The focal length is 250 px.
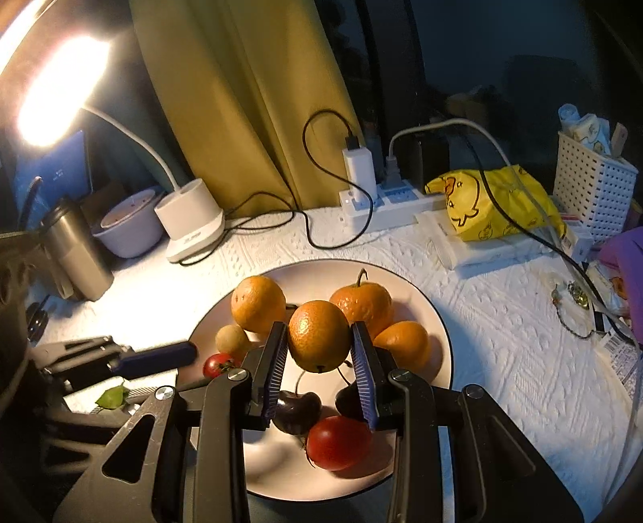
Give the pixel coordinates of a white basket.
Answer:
(591, 188)

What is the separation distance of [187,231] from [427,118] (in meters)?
0.386

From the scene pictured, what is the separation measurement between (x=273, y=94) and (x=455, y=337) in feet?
1.003

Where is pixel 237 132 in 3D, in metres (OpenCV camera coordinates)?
(-0.101, -0.164, 0.270)

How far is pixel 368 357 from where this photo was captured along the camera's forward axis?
0.089 meters

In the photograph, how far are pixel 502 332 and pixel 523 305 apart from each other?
37 millimetres

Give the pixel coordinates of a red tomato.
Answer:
[337, 442]

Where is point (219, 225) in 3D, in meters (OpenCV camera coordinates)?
(-0.137, -0.053, 0.324)

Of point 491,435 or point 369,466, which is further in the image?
point 369,466

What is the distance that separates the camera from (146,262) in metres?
0.332

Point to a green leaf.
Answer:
(112, 398)

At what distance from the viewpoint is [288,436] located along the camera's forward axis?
12.0cm

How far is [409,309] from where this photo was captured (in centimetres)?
15.7

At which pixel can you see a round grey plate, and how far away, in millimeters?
[425,305], 149 millimeters

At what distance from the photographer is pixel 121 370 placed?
104 millimetres

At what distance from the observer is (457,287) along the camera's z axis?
185 millimetres

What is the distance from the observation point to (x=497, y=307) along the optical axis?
0.518 ft

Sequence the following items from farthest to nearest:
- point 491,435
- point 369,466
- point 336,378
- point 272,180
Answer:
1. point 272,180
2. point 336,378
3. point 369,466
4. point 491,435

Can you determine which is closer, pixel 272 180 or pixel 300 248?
pixel 300 248

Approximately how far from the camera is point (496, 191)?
16.6 centimetres

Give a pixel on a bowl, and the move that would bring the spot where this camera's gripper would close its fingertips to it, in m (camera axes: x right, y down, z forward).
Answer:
(128, 229), offset (-0.291, -0.088, 0.166)

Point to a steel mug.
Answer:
[74,253]

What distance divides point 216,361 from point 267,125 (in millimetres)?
273
